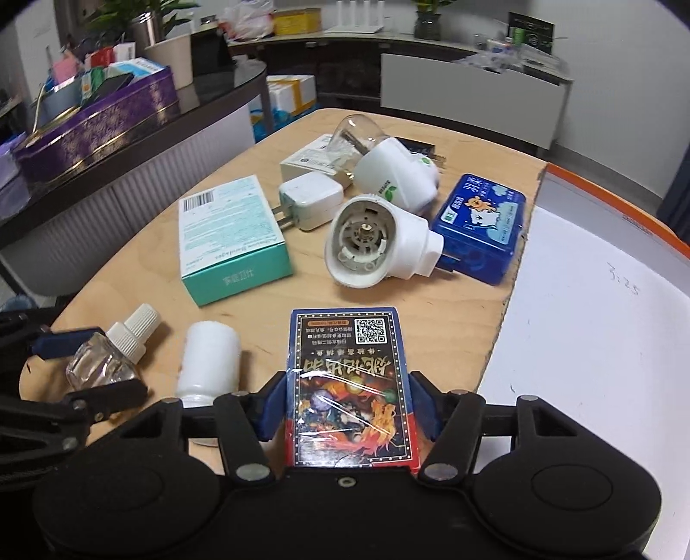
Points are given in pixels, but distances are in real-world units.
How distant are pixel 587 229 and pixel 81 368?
0.405 m

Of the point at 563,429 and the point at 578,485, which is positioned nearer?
the point at 578,485

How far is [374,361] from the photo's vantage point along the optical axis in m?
0.137

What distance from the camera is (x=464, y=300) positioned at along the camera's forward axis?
0.640 ft

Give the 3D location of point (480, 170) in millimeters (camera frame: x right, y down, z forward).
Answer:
(143, -141, 302)

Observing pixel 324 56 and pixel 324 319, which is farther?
pixel 324 56

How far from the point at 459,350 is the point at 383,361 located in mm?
61

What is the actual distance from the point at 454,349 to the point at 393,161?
13.5 centimetres

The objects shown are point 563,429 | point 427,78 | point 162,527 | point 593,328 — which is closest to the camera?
point 162,527

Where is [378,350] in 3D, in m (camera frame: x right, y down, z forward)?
(0.014, 0.021, 0.141)

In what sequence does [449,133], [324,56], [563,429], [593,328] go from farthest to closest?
[324,56] > [449,133] > [593,328] > [563,429]

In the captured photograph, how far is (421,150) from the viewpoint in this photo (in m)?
0.284

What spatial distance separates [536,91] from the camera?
2.236 ft

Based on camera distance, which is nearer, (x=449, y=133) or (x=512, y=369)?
(x=512, y=369)

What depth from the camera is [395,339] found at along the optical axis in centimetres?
14.5

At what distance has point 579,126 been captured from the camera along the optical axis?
997 millimetres

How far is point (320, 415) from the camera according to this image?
0.399 ft

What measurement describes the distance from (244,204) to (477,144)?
0.994 ft

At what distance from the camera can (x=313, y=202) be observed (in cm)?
22.3

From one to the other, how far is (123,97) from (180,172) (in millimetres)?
158

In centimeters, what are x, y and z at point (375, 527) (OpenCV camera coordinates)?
(0.5, 3.6, 4.2)

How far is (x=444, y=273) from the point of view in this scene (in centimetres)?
20.9

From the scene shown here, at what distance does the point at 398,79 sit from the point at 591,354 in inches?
40.19
